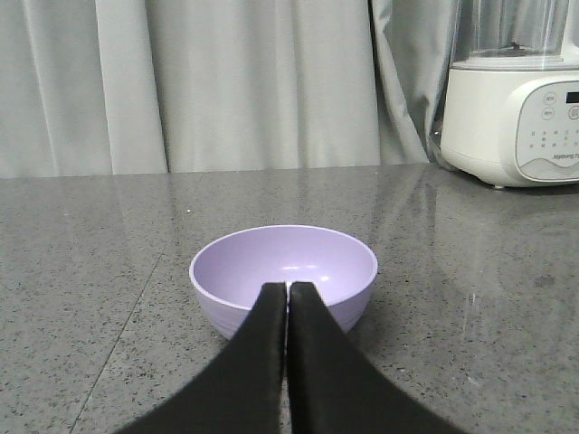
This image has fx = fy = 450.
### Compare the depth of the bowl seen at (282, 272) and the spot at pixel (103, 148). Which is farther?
spot at pixel (103, 148)

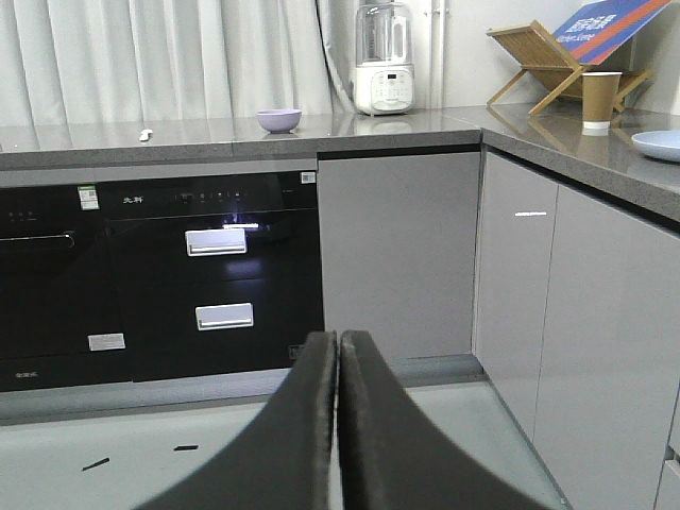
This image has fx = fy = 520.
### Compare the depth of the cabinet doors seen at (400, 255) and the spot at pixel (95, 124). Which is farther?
spot at pixel (95, 124)

